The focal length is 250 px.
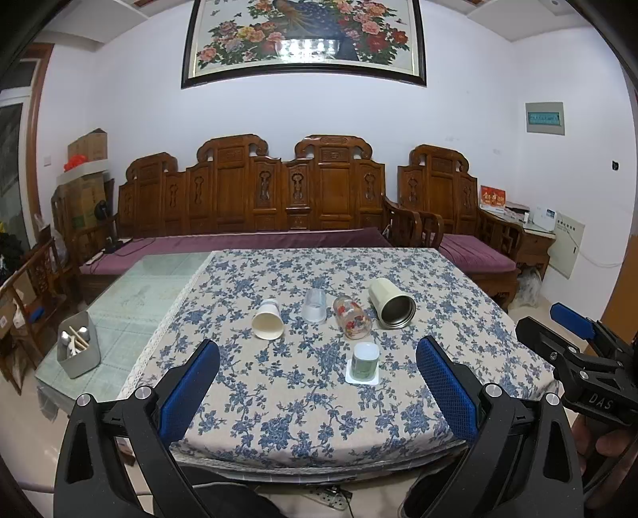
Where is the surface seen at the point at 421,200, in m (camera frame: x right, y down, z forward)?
(0.738, -0.508, 1.610)

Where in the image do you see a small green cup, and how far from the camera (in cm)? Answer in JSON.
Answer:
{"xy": [365, 361], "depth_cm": 39.5}

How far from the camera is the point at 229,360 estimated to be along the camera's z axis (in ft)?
1.503

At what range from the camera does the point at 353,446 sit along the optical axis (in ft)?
0.986

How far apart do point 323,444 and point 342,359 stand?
0.193 meters

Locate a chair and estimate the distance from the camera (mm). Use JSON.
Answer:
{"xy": [447, 191], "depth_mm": 1588}

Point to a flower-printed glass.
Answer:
(352, 317)

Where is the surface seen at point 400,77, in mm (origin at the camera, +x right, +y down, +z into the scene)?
(590, -1403, 1297)

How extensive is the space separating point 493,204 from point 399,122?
3.307 ft

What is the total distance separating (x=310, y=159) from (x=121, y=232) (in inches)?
64.66

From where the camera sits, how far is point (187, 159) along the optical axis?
148.8 cm

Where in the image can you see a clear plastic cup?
[314,305]

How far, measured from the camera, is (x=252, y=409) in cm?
35.6

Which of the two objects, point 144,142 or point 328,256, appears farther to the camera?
point 144,142

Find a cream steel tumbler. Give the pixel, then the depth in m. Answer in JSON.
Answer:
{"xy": [392, 303], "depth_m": 0.572}

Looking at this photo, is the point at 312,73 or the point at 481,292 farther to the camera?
the point at 312,73

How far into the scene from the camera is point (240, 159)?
149.2 cm

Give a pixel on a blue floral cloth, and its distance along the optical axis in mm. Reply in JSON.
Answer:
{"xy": [303, 414], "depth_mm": 355}

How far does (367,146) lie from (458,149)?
0.762 metres

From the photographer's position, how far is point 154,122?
52.25 inches

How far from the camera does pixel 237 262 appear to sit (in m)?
0.879

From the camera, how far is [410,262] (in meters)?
0.903

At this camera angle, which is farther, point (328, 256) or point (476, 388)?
point (328, 256)
